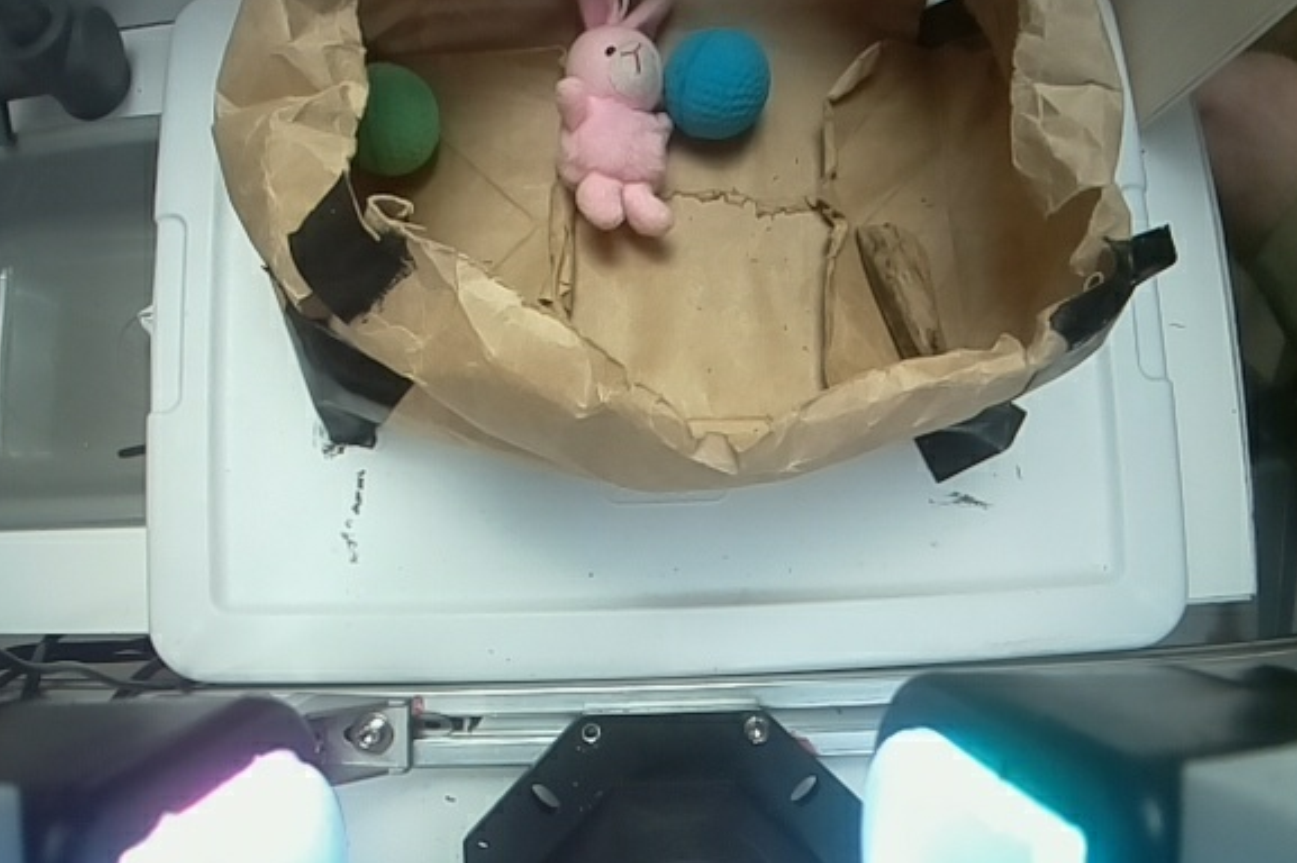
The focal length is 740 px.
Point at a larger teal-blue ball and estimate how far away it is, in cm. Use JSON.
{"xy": [718, 84], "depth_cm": 27.1}
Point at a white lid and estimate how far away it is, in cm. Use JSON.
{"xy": [679, 585], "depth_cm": 28.9}
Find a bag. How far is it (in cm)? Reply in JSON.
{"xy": [635, 439], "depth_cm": 18.1}
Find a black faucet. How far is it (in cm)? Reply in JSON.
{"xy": [5, 48], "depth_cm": 29.2}
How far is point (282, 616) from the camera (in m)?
0.292
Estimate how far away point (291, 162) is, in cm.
18.6
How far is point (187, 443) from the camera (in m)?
0.299
